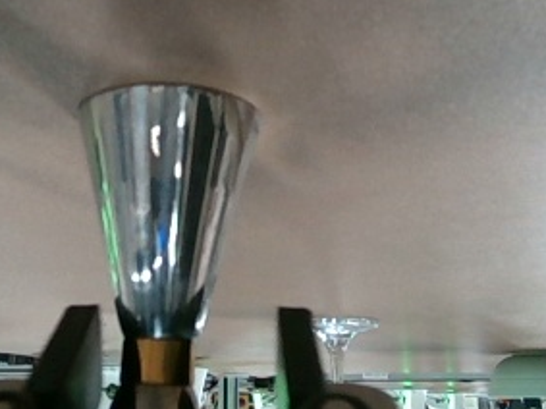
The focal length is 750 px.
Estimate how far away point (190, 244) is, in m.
0.143
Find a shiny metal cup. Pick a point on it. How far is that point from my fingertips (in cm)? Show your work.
Where the fingertips would meet: pixel (185, 377), depth: about 16.4 cm
Shiny metal cup: pixel (168, 143), depth: about 14.4 cm
Ahead = object depth - fingertip depth = 14.4 - 16.4 = -2.0 cm
Right of the fingertips: about -0.2 cm
Down from the fingertips: about -5.3 cm
Distance = sqrt(ahead^2 + right^2 + down^2) = sqrt((-2.0)^2 + (-0.2)^2 + (-5.3)^2) = 5.7 cm
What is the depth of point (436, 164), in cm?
19.7
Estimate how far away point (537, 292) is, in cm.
42.6
